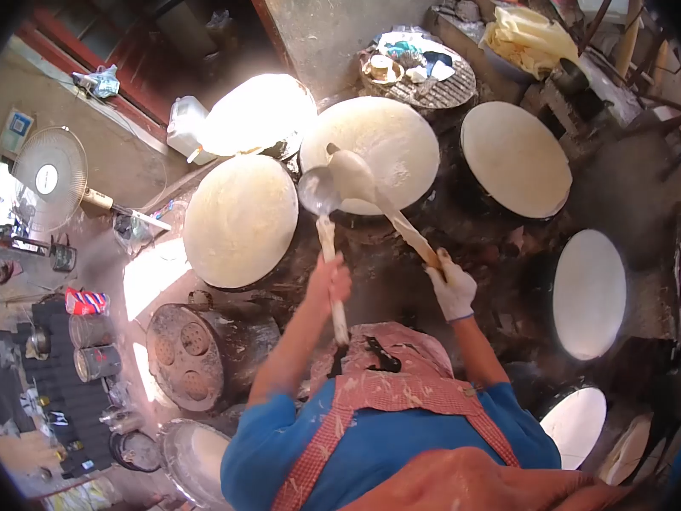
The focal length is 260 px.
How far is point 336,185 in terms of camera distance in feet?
1.736

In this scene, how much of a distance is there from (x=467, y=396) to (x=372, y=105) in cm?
75.0

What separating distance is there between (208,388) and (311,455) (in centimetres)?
64.8

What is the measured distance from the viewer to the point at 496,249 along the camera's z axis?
110.1cm

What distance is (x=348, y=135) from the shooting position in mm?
669

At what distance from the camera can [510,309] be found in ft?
2.712

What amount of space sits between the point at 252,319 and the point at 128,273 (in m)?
1.705

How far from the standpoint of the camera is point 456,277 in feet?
1.580

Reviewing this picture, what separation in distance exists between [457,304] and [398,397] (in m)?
0.258

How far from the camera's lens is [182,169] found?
1623 mm

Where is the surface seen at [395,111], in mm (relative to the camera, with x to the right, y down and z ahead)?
(158, -421, 667)

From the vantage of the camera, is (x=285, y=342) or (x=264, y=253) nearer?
(x=285, y=342)

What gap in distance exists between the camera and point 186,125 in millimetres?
1212

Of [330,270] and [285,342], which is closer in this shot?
[285,342]

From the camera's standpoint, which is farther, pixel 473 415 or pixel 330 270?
pixel 330 270

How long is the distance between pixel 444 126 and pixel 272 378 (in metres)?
1.159

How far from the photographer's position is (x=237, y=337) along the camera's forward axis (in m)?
0.783

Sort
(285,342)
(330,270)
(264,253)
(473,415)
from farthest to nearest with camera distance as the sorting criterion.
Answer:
(264,253), (330,270), (285,342), (473,415)

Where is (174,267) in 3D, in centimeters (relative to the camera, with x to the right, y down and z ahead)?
(-122.0, 8.4, 163.7)

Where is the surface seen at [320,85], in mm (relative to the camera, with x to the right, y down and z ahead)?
(-129, -1069, 1390)

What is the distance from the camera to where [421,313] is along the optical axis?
4.262 feet

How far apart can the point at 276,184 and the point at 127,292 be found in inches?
81.90

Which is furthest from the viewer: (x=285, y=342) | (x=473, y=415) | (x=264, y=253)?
(x=264, y=253)
